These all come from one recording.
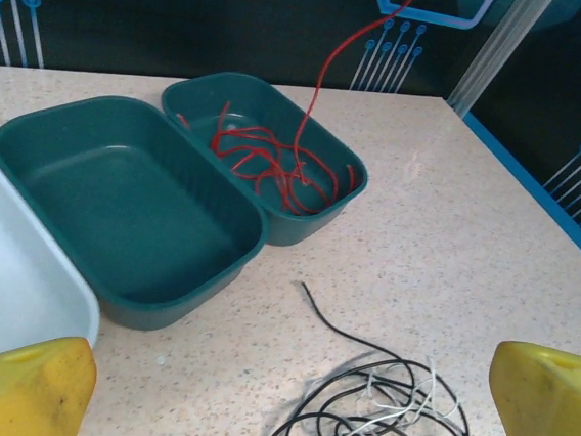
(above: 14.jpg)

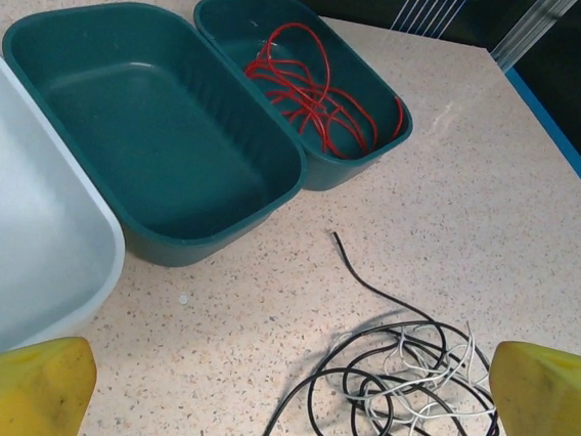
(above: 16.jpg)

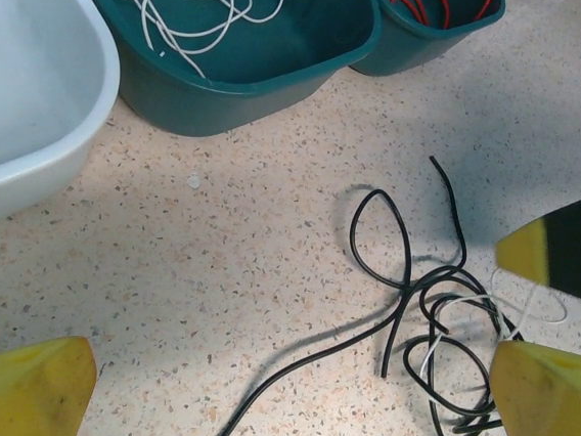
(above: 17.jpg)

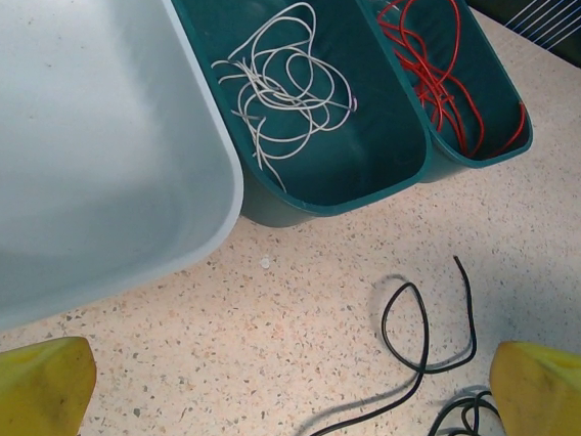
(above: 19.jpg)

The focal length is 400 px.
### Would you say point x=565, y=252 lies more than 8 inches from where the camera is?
yes

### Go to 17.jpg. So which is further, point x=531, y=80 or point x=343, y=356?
point x=531, y=80

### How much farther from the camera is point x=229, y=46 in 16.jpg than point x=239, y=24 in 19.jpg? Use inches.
5.4 inches

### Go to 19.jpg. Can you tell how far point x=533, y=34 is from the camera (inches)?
25.1 inches

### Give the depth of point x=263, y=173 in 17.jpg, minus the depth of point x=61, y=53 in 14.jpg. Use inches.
-10.6 inches

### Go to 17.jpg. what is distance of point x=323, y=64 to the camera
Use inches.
8.0 inches

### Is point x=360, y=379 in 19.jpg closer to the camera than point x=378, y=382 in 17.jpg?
no

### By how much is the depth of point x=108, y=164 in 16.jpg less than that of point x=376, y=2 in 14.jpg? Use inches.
11.4 inches

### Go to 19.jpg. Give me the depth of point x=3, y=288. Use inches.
7.7 inches

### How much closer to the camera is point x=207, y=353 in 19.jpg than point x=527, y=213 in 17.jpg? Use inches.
4.6 inches

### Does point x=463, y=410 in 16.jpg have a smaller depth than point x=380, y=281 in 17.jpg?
no

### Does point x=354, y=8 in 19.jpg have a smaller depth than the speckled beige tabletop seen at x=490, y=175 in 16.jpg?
yes

